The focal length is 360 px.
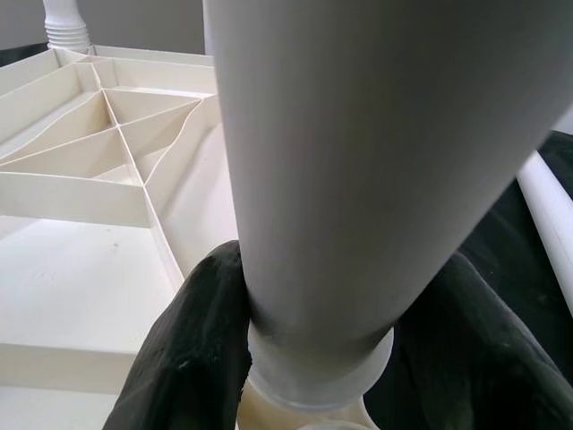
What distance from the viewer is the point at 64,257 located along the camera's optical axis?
20.4 cm

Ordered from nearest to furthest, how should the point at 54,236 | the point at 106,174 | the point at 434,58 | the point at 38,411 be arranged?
the point at 434,58 → the point at 38,411 → the point at 54,236 → the point at 106,174

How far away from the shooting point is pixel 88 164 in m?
0.276

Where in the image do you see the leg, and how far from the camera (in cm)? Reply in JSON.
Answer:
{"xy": [359, 134], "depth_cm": 4.5}

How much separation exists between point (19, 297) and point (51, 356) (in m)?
0.044

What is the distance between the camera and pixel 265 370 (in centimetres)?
8.6

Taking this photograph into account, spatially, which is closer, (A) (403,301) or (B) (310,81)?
(B) (310,81)

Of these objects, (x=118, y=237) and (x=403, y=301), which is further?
(x=118, y=237)

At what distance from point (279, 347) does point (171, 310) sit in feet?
0.081

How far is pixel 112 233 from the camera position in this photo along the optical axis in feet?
0.742

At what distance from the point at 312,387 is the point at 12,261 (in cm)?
19.2

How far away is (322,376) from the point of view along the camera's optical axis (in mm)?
81

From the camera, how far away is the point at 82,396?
0.140 m

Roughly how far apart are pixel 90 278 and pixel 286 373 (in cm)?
15.4

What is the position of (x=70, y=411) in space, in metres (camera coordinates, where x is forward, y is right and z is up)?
(0.135, -0.081, -0.075)

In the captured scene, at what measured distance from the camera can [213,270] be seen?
0.227 ft

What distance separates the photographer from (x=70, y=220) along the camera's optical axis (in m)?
0.236

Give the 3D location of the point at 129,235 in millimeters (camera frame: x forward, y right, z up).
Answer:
(228, -100, -15)
